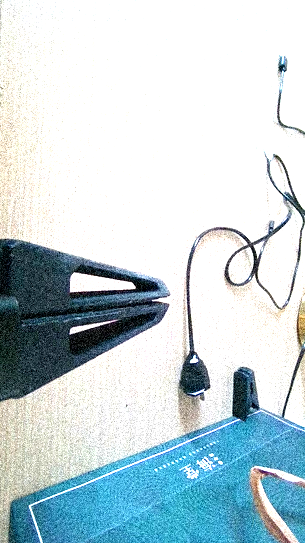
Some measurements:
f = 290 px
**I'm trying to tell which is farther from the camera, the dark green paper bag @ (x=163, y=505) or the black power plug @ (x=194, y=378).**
black power plug

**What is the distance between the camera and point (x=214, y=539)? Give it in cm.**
20.8

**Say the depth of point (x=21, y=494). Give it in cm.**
24.4

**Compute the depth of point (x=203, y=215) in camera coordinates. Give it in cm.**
36.2

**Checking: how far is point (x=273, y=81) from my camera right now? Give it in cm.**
44.2

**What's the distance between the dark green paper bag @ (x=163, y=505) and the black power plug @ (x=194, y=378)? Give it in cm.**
13.0

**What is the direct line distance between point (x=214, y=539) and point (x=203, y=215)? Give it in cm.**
30.7

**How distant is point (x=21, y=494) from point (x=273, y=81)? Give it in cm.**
59.8

